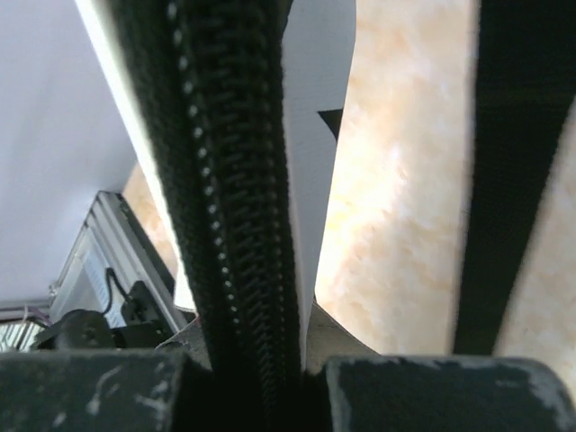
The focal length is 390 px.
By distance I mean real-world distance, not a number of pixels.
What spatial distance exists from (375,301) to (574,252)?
156 millimetres

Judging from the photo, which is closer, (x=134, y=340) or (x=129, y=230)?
(x=134, y=340)

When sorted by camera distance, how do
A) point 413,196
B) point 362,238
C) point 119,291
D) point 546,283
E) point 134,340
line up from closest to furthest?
point 546,283, point 413,196, point 362,238, point 134,340, point 119,291

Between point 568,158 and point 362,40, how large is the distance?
21.3cm

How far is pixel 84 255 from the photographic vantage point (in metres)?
0.705

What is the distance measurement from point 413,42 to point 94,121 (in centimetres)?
49.9

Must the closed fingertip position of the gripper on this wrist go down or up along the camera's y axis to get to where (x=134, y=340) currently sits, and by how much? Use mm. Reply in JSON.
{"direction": "down", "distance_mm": 135}

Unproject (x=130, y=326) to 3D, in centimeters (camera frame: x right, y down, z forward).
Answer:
(-20.4, 14.3, 49.9)

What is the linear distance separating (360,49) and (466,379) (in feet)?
1.305

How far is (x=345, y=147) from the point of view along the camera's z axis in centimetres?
38.7

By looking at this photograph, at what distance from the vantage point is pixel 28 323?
2.443 feet

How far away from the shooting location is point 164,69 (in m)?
0.040

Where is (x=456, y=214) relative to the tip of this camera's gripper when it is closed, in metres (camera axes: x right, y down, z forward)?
(0.142, -0.023, 0.167)

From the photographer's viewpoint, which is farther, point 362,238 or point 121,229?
point 121,229

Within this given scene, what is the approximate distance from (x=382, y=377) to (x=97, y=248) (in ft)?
2.387

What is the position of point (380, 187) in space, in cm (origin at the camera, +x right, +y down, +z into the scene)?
(8.5, -2.6, 36.0)

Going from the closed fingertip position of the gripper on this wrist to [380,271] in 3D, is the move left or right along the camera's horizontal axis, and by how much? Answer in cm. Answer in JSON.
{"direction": "right", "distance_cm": 8.9}

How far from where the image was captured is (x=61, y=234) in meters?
0.713

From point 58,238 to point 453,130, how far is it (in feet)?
2.280

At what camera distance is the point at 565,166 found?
0.897 feet

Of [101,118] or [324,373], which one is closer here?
[324,373]

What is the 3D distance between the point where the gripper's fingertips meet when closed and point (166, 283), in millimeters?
450

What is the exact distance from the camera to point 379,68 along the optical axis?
1.214ft

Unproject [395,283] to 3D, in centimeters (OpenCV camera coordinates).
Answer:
(9.5, 5.9, 34.4)

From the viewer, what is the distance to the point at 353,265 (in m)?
0.371

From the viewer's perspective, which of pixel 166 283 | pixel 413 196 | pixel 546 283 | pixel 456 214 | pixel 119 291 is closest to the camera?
pixel 546 283

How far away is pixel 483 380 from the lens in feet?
0.106
